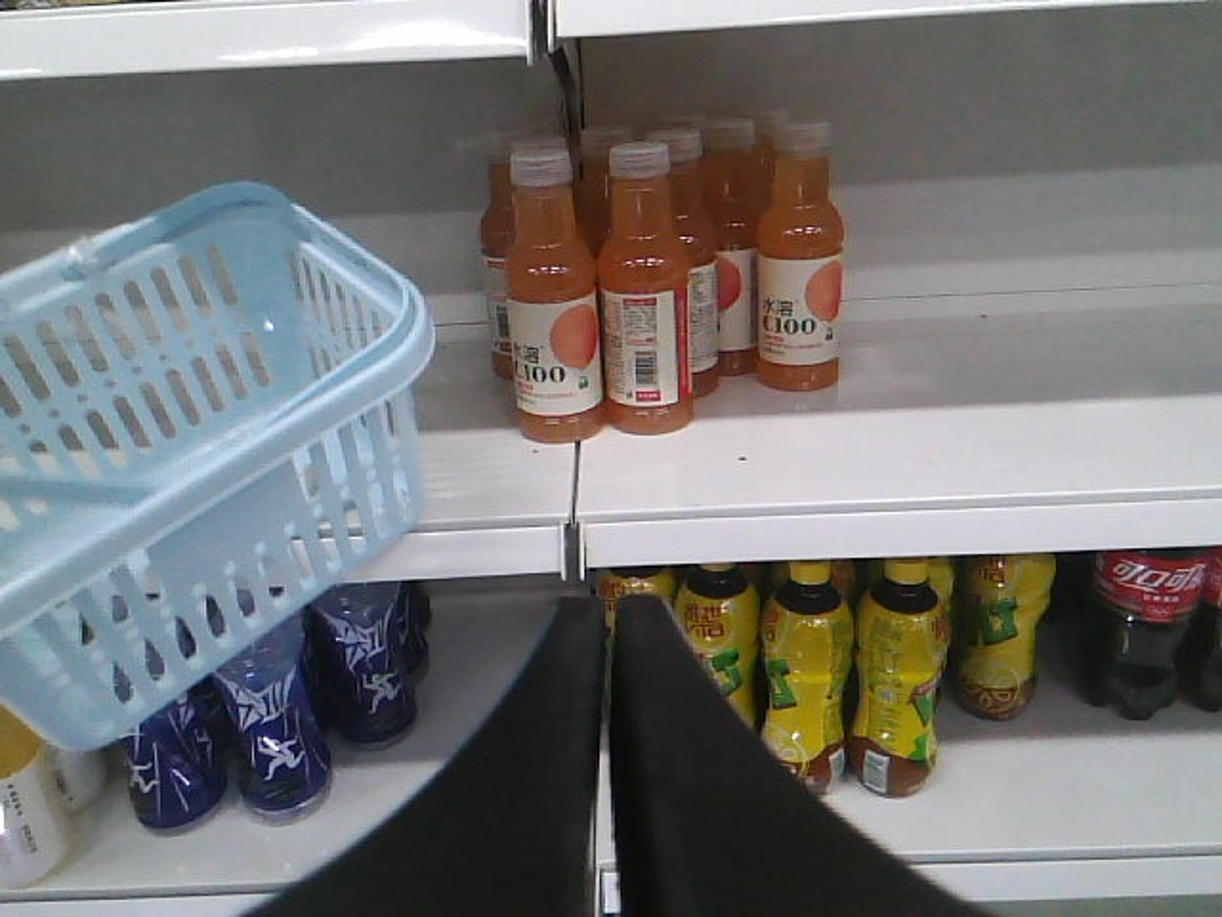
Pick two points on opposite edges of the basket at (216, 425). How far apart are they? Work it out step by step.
Real size ≈ 27.9 cm
Opposite edges: (216, 188), (216, 665)
Size in pixels = 665 - 188 = 477 px
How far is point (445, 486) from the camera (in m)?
0.62
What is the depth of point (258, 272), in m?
0.60
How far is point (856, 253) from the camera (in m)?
0.85
